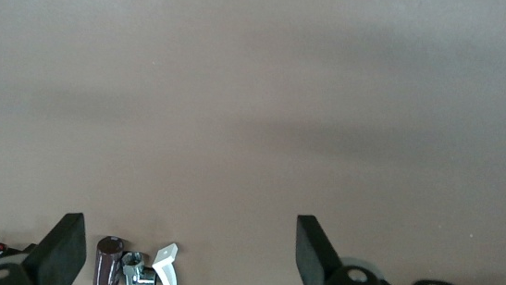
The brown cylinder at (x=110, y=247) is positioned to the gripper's left.
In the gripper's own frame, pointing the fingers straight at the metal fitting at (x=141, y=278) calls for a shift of 2.8in left and 6.4in down.
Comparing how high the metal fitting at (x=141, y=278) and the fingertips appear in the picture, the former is lower.
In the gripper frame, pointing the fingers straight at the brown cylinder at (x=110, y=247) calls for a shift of 4.1in left and 4.9in down.
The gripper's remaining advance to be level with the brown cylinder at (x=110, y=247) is 9.0in.
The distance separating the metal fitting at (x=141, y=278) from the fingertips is 11.5in.
